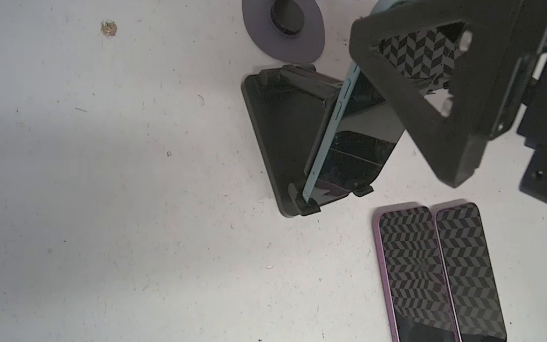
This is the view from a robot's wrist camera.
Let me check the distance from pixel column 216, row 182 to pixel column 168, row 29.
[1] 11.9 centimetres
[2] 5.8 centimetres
[1]
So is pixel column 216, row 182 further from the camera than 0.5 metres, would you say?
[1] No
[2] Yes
[1]
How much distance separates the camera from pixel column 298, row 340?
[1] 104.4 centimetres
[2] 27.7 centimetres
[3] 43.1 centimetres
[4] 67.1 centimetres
[2]
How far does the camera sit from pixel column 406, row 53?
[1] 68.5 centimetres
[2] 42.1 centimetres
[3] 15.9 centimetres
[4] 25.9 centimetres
[3]
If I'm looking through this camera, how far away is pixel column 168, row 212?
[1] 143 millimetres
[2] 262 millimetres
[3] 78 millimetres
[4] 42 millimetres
[2]
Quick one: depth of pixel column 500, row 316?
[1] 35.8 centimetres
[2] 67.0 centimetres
[1]
